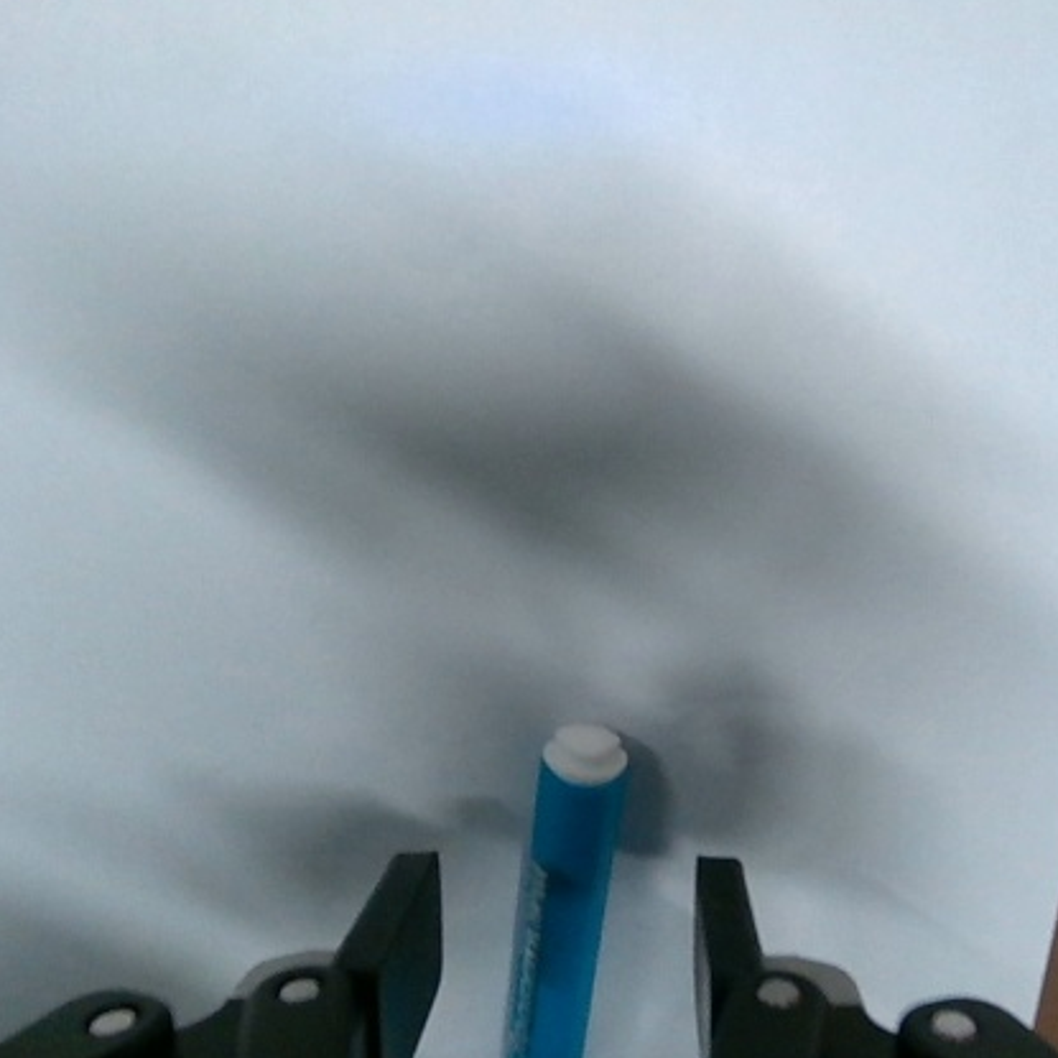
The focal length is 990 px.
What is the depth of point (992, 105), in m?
0.16
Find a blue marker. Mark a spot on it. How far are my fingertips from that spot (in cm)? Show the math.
Where the fingertips would meet: at (573, 916), depth ≈ 16.4 cm
Blue marker: at (549, 926), depth ≈ 18.2 cm
Ahead = object depth - fingertip depth = 18.2 - 16.4 = 1.8 cm
Right of the fingertips ≈ -0.6 cm
Down from the fingertips ≈ 0.9 cm
Straight-line distance = √(ahead² + right² + down²) = √(1.8² + (-0.6)² + 0.9²) = 2.1 cm
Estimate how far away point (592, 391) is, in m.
0.17
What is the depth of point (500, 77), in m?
0.15
